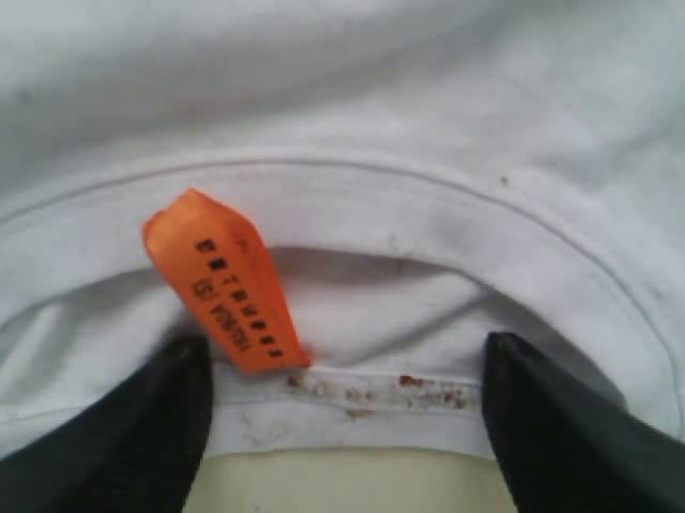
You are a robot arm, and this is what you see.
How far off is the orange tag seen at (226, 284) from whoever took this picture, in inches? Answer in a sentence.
The camera is separated from the orange tag seen at (226, 284) by 3.8 in.

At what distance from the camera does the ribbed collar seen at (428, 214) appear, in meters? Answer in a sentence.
From where the picture was taken, the ribbed collar seen at (428, 214) is about 0.101 m away.

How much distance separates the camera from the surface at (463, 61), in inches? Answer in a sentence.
In this image, the depth of the surface at (463, 61) is roughly 3.8 in.

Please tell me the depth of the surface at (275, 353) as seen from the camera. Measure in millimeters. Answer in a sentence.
The z-distance from the camera to the surface at (275, 353) is 109 mm.

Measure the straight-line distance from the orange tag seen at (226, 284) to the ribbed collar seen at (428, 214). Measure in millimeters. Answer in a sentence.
Going straight from the orange tag seen at (226, 284) to the ribbed collar seen at (428, 214) covers 40 mm.

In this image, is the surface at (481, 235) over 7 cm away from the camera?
Yes.

